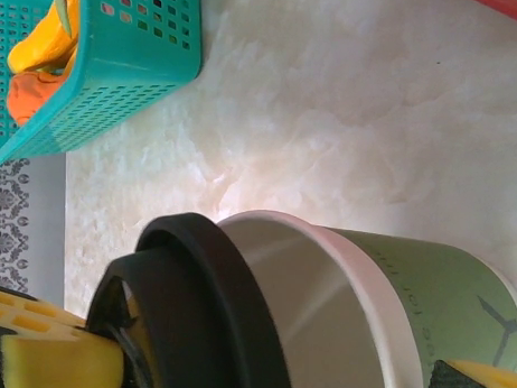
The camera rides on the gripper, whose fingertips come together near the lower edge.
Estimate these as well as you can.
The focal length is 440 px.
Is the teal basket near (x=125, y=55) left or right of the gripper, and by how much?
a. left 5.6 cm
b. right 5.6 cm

a. left 5.6 cm

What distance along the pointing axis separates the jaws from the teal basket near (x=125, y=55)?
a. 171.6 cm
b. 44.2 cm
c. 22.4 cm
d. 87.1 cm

c. 22.4 cm

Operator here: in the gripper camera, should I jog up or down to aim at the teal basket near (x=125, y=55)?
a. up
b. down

a. up

